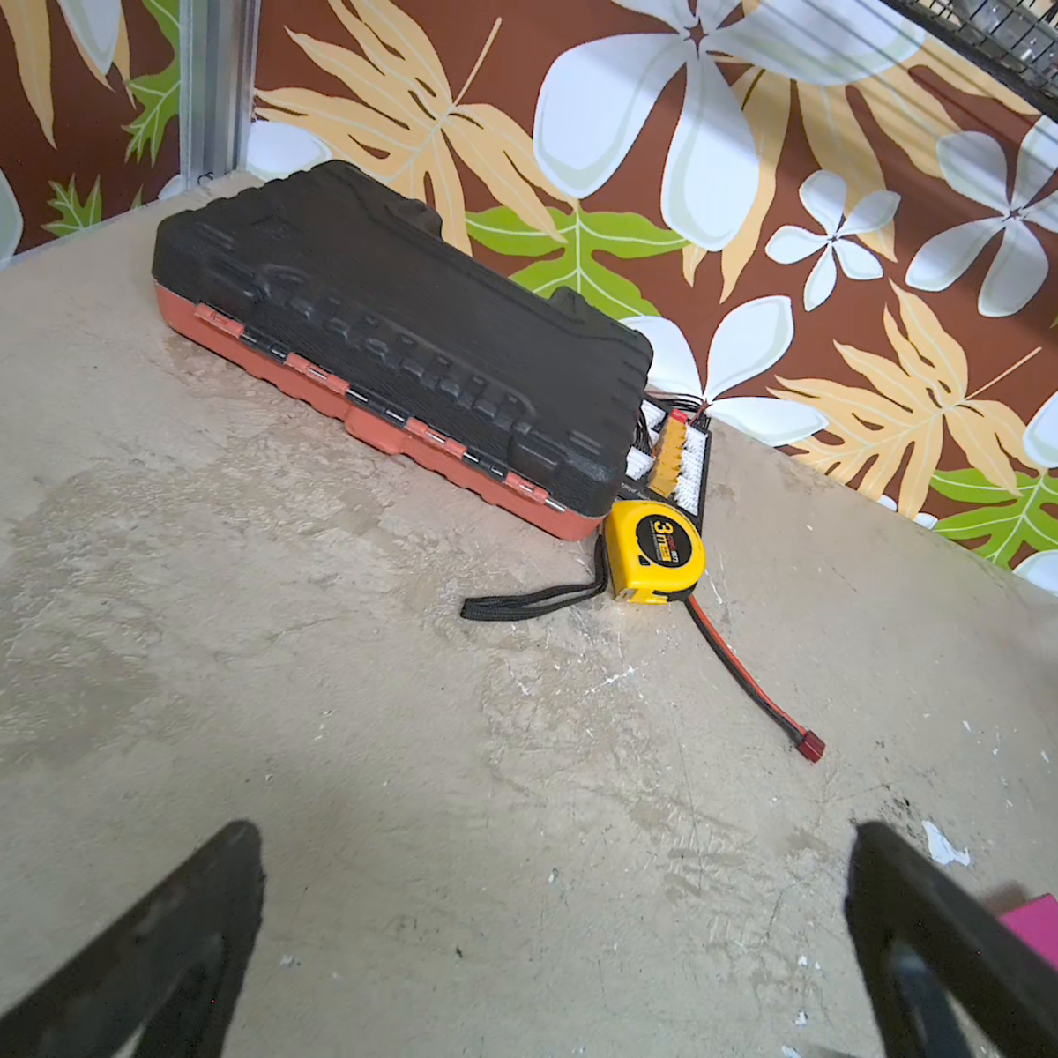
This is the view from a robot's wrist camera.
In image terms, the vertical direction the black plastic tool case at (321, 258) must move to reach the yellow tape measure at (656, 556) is down.
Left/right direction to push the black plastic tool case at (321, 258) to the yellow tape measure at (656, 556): right.
